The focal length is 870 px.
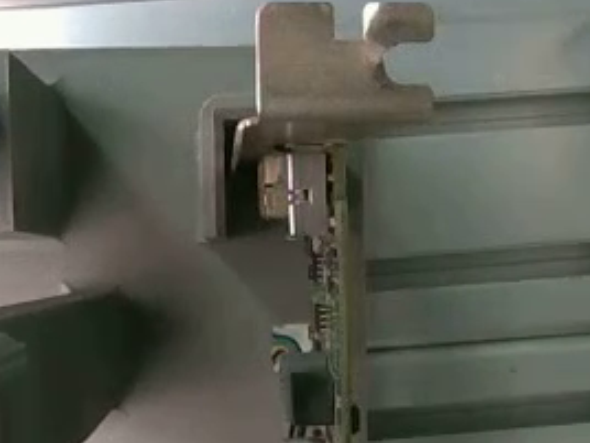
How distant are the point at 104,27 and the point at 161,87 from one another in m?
0.023

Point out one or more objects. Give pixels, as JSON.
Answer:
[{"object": "gpu", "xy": [324, 296]}]

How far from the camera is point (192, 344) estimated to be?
0.730ft

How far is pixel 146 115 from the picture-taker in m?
0.224

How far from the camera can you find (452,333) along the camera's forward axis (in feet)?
0.754

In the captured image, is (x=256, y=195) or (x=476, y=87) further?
(x=476, y=87)

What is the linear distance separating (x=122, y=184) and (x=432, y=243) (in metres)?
0.082

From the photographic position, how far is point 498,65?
232 mm

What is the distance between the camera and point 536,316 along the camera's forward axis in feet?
0.757

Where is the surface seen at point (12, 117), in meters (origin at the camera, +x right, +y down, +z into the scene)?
(-0.060, -0.022, 0.184)

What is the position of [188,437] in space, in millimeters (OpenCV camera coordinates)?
(-28, 56, 221)

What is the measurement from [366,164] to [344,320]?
89mm

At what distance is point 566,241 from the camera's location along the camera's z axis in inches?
9.11

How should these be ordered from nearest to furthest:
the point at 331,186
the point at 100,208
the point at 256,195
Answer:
the point at 331,186
the point at 256,195
the point at 100,208

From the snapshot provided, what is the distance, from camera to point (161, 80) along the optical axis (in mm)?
225

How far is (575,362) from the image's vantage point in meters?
0.230

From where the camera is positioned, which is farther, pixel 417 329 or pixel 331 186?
pixel 417 329

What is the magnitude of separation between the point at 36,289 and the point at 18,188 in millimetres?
43
